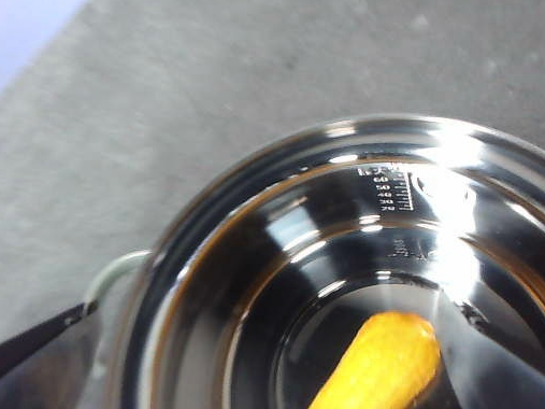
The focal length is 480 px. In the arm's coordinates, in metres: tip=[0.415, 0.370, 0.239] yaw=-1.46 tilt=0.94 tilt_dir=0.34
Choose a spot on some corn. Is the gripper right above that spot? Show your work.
Corn: at (376, 389)
Spot straight below the gripper: (347, 398)
Error right in the image ≈ 0.014 m
Error up in the image ≈ 0.003 m
Image right, in the arm's axes = (cos(yaw), sin(yaw)) = (cos(-1.46), sin(-1.46)) = (0.111, -0.994)
Image up, in the arm's axes = (-sin(yaw), cos(yaw)) = (0.994, 0.111)
Move = error right * image right + error up * image up = 0.014 * (0.111, -0.994) + 0.003 * (0.994, 0.111) = (0.005, -0.014) m
Target = tip + move = (0.415, 0.370) + (0.005, -0.014) = (0.420, 0.356) m
Length of the move = sqrt(0.005^2 + (-0.014)^2) = 0.015 m
Lined up (within 0.02 m)? 0.015 < 0.02, so yes
